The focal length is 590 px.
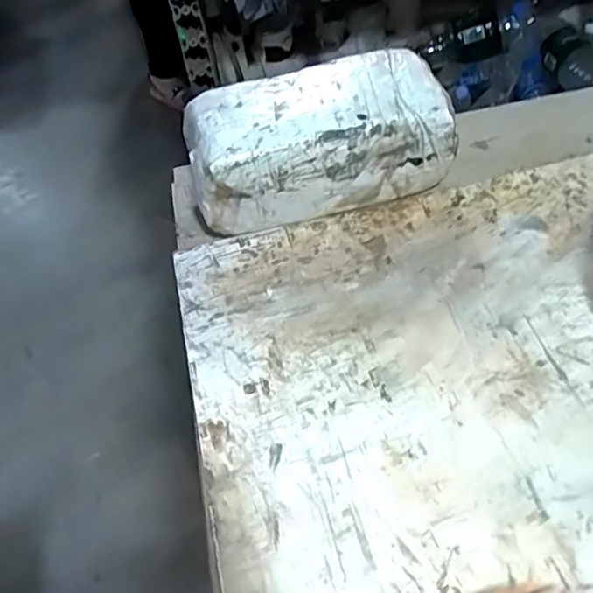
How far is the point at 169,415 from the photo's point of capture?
154.5cm

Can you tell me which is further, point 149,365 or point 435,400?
point 149,365

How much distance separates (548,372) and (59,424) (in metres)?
1.471

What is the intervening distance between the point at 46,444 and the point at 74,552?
31.7 centimetres

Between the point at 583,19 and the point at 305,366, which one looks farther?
the point at 583,19

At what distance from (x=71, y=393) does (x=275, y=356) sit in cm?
135.4

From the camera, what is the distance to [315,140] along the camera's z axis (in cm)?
51.0

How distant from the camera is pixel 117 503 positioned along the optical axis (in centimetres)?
142.5

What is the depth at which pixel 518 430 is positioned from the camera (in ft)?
1.409

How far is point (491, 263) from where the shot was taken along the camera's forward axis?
0.528 m

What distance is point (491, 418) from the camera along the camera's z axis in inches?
17.27

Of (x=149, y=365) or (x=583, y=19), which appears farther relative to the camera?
(x=149, y=365)

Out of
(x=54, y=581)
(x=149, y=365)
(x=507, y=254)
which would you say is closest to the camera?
(x=507, y=254)

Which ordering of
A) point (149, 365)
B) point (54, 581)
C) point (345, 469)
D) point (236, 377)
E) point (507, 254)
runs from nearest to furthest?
1. point (345, 469)
2. point (236, 377)
3. point (507, 254)
4. point (54, 581)
5. point (149, 365)

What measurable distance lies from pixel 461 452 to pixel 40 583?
4.276 feet

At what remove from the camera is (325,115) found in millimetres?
511

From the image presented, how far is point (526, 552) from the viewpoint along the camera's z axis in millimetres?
379

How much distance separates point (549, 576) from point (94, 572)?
126.7 centimetres

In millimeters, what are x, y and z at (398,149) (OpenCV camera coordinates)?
(92, -133, 534)

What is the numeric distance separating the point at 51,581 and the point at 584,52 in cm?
169.2

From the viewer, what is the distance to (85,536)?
4.603 feet

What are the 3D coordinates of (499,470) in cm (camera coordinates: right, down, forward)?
(14.3, 12.2, 41.2)

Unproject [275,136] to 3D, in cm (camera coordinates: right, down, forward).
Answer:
(-1.9, -13.9, 50.9)
